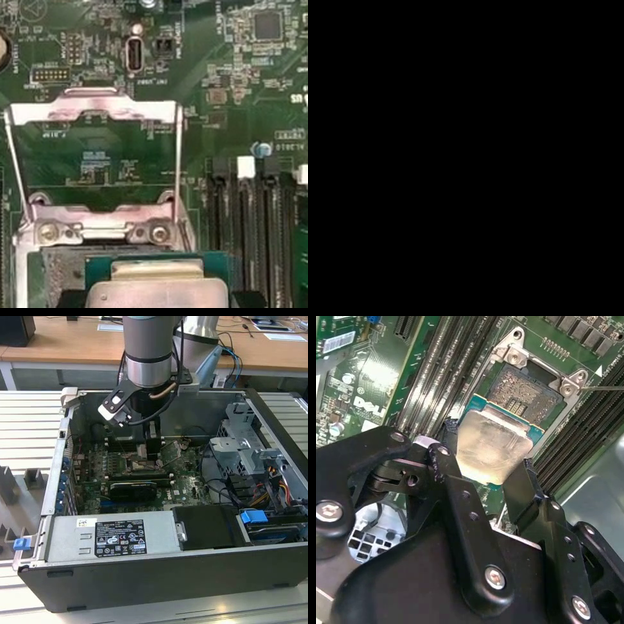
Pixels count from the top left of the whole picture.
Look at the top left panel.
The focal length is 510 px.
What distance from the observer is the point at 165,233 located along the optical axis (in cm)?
21.3

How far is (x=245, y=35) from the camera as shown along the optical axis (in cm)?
22.0

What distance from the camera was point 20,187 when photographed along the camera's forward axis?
0.216 m

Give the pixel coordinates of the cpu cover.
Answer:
(96,107)

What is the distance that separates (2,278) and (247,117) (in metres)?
0.124

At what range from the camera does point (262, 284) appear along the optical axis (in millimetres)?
218

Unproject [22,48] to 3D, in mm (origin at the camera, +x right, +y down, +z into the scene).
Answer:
(-57, -46, 217)

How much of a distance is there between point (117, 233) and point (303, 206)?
75 millimetres

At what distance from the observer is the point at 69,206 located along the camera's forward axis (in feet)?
0.690

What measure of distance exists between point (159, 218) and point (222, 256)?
49 mm

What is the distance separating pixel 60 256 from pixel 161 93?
0.263ft

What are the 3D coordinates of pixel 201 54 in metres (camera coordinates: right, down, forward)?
(0.020, -0.043, 0.219)

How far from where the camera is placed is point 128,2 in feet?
0.717

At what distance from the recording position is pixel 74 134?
8.59 inches

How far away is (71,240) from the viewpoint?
0.214 meters
